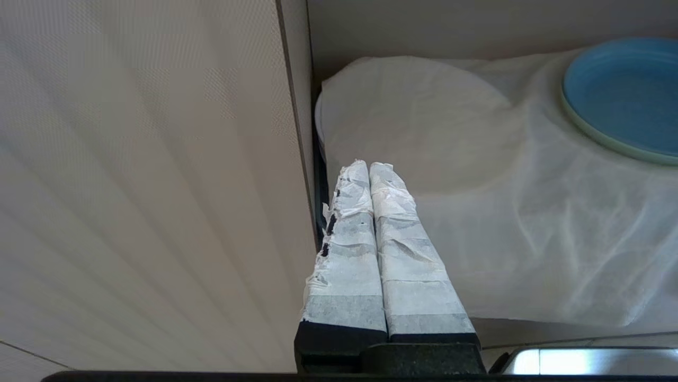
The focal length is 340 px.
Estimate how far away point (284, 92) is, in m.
0.18
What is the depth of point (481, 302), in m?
0.40
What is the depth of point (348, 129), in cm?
39.3
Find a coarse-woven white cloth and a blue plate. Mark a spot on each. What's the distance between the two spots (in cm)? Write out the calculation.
Coarse-woven white cloth: pixel (549, 213), depth ≈ 34.8 cm
Blue plate: pixel (620, 83), depth ≈ 43.9 cm
Offset in the image plane ≈ 22.0 cm
Depth offset = 43.9 - 34.8 = 9.1 cm
Distance = sqrt(offset in the image plane^2 + depth offset^2) = sqrt(22.0^2 + 9.1^2) = 23.8 cm
